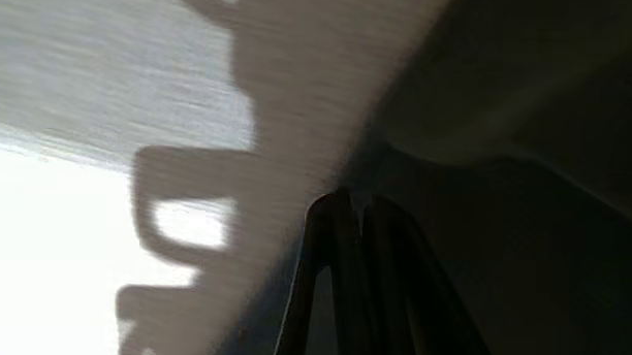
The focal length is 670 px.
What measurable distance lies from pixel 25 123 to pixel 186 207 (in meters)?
0.042

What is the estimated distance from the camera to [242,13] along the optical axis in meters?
0.145

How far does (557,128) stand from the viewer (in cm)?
14.4

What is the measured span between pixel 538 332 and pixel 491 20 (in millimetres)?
72

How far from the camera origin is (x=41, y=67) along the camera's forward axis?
15.2 centimetres

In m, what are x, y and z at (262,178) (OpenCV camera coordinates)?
(-0.012, 0.000, 0.151)

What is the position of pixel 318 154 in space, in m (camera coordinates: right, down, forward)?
(0.001, -0.005, 0.149)

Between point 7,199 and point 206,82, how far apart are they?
2.27 inches

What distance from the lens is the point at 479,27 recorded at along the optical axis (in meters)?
0.143

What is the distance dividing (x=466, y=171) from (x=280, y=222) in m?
0.043

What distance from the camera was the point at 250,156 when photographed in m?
0.151

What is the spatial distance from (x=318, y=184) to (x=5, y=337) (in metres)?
0.091

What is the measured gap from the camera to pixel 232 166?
0.152 meters

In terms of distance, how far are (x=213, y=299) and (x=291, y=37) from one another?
64 millimetres

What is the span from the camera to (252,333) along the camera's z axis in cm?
16.0

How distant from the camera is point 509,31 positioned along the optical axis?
0.468 feet

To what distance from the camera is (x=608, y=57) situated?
0.141 metres

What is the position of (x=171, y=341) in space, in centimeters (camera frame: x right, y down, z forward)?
(-3.6, 4.0, 16.2)
